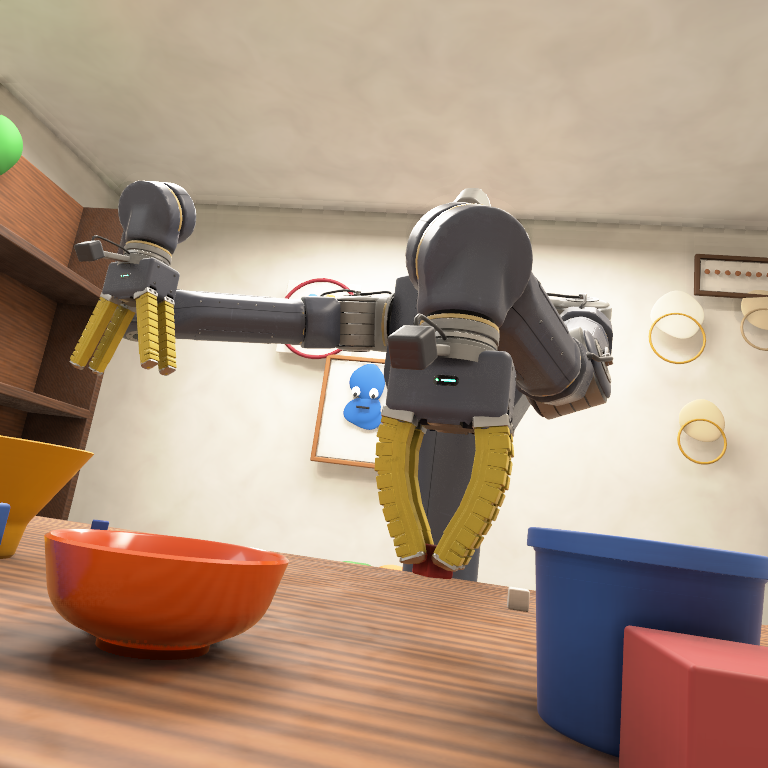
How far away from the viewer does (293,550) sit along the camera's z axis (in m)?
3.751

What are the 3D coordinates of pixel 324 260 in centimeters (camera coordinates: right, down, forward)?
(-42.7, -88.7, 421.8)

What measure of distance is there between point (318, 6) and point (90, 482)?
128.60 inches

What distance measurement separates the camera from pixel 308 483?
3.843 m

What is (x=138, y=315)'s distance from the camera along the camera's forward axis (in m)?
0.776

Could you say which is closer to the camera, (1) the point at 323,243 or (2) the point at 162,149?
(2) the point at 162,149

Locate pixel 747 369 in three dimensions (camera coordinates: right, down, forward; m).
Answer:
(2.246, -0.090, 3.631)

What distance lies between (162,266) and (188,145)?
3.385 metres

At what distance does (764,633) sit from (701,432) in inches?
121.21

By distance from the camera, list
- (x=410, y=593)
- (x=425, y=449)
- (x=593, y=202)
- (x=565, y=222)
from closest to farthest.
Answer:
(x=410, y=593), (x=425, y=449), (x=593, y=202), (x=565, y=222)

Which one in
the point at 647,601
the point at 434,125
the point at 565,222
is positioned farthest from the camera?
the point at 565,222

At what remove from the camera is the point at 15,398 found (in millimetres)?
2728

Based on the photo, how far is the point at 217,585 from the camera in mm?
260

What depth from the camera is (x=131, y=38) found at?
9.575 ft

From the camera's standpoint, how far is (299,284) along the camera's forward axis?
409.0 cm

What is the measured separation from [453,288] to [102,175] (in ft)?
15.067

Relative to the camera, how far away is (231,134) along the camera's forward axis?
3.579 m

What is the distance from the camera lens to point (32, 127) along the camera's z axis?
3.649m

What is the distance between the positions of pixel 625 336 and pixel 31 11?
370.4 centimetres

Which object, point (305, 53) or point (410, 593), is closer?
point (410, 593)

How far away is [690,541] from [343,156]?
3.111m

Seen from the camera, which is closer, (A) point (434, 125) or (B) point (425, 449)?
(B) point (425, 449)

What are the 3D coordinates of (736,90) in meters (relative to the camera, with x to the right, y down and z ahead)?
(1.640, -1.366, 2.734)
